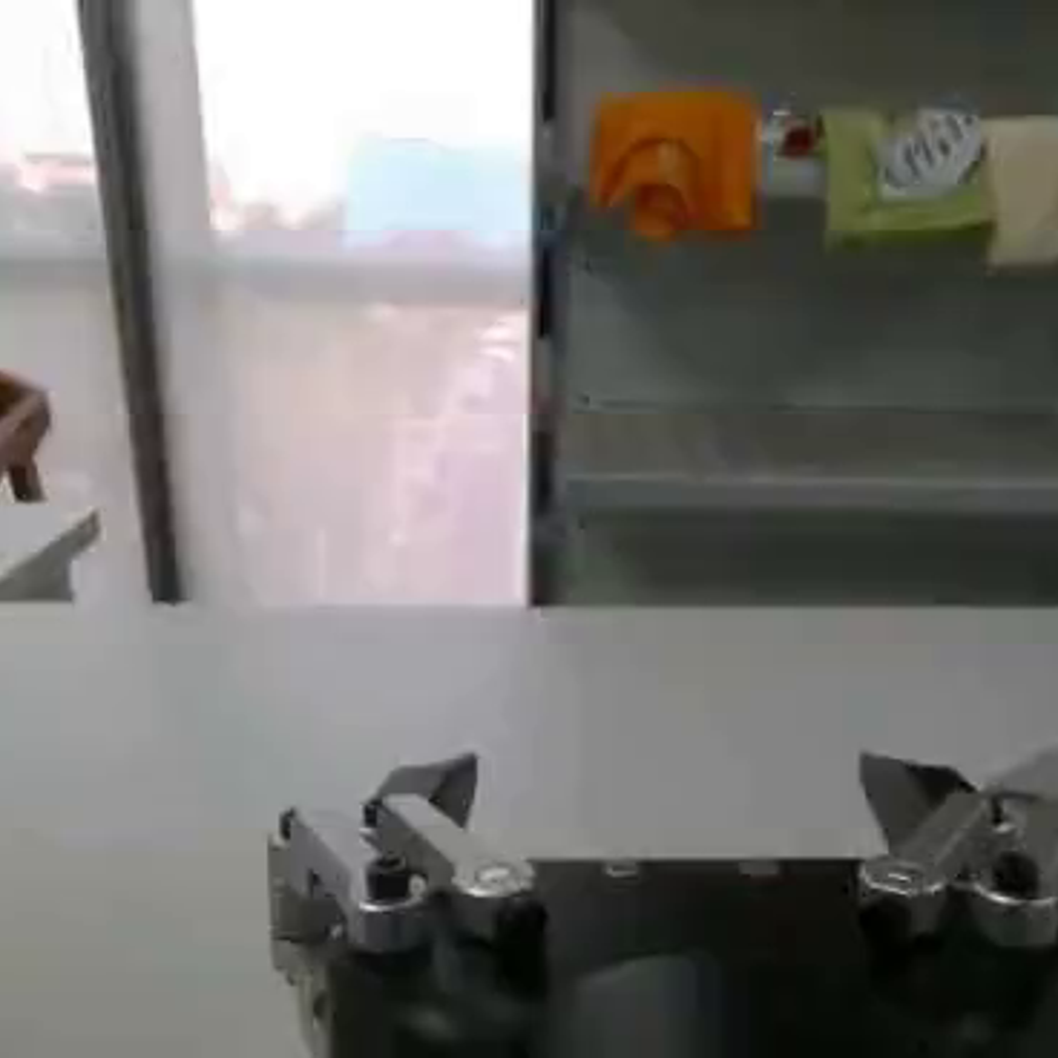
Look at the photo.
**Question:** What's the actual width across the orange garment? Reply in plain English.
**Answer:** Somewhere near 7.1 in.

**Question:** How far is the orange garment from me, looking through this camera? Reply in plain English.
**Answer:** The orange garment sits about 40.1 in away.

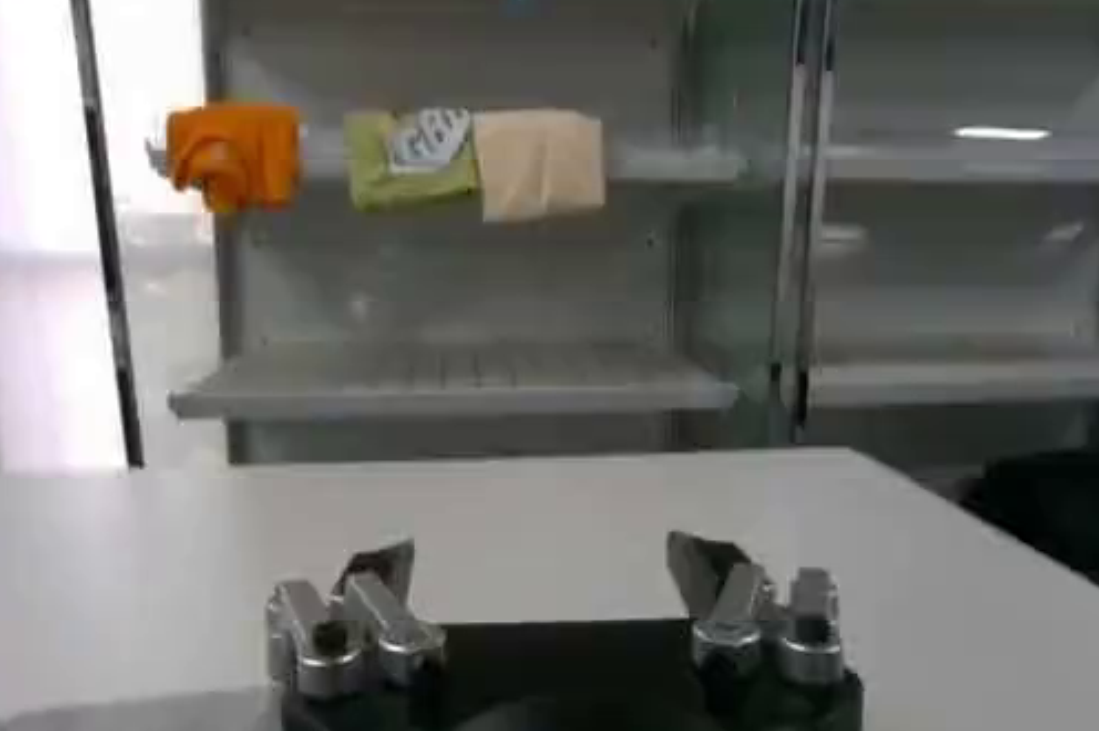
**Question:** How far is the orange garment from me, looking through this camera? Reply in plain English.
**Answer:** The orange garment sits about 41.5 in away.

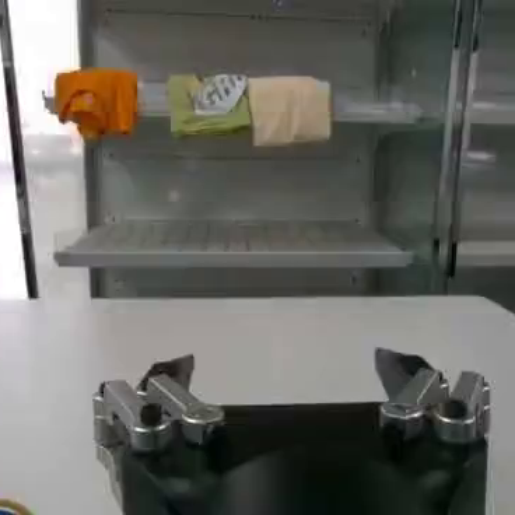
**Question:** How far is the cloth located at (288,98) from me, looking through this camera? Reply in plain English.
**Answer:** The cloth located at (288,98) sits about 43.2 in away.

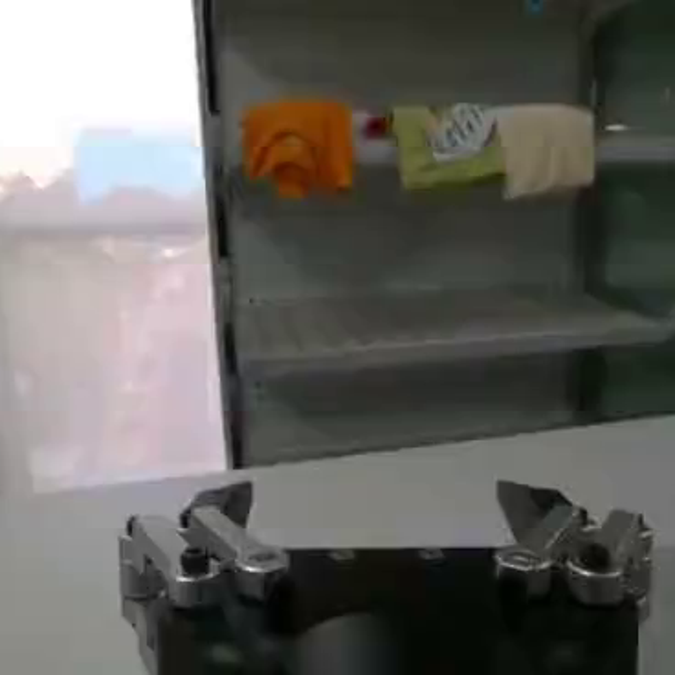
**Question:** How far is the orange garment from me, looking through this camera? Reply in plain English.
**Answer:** The orange garment sits about 39.0 in away.

